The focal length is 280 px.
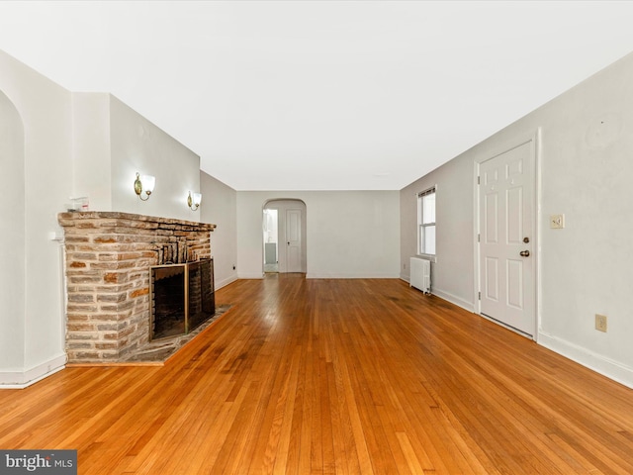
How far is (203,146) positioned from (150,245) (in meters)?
1.71

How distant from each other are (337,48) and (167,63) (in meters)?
1.28

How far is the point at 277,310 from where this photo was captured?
4.34 meters

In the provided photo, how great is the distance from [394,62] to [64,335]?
3554mm

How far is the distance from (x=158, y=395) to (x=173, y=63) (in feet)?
8.03

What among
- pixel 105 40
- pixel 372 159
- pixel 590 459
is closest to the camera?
pixel 590 459

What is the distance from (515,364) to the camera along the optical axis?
244cm

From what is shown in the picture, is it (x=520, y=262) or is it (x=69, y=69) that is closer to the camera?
(x=69, y=69)

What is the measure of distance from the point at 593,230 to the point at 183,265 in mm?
3983

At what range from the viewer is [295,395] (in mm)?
1985

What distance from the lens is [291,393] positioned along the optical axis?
201 cm

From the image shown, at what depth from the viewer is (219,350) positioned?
2779 millimetres

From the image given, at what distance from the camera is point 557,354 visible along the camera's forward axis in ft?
8.57

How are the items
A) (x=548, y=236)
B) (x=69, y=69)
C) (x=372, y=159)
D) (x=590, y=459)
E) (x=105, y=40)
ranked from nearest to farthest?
1. (x=590, y=459)
2. (x=105, y=40)
3. (x=69, y=69)
4. (x=548, y=236)
5. (x=372, y=159)

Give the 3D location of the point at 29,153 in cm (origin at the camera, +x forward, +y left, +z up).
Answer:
(217, 224, 65)

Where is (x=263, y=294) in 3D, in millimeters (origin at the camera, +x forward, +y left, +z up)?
(5531, 1053, -1132)

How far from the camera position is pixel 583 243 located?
242 cm

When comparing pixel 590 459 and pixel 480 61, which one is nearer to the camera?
pixel 590 459

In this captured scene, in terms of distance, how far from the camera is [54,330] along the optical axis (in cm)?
237

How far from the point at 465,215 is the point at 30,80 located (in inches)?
200

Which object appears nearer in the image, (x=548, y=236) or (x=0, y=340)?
(x=0, y=340)

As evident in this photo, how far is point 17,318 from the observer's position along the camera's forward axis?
2117mm

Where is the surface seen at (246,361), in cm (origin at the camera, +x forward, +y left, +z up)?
(254, 64, -113)
